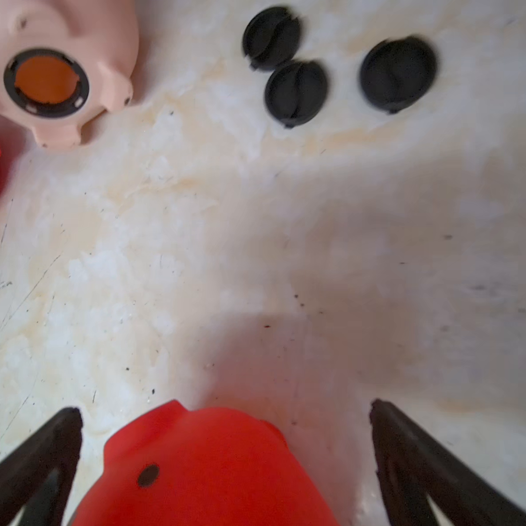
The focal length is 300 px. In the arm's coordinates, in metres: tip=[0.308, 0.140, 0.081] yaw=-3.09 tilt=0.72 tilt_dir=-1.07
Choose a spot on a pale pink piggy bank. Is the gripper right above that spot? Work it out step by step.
Pale pink piggy bank: pixel (42, 55)
Spot straight below the gripper: (273, 383)
Error right in the picture ≈ -0.110 m
Error up in the picture ≈ 0.165 m
Picture right, in the arm's axes = (cos(yaw), sin(yaw)) = (cos(-3.09), sin(-3.09)) = (-0.999, -0.052)
Picture up, in the arm's axes = (-sin(yaw), cos(yaw)) = (0.052, -0.999)
Move = error right * picture right + error up * picture up = -0.110 * (-0.999, -0.052) + 0.165 * (0.052, -0.999) = (0.118, -0.159) m
Goal = tip + move = (0.308, 0.140) + (0.118, -0.159) = (0.426, -0.019) m
Length of the move = sqrt(0.118^2 + (-0.159)^2) = 0.198 m
Lined up (within 0.02 m)? 0.198 >= 0.02, so no
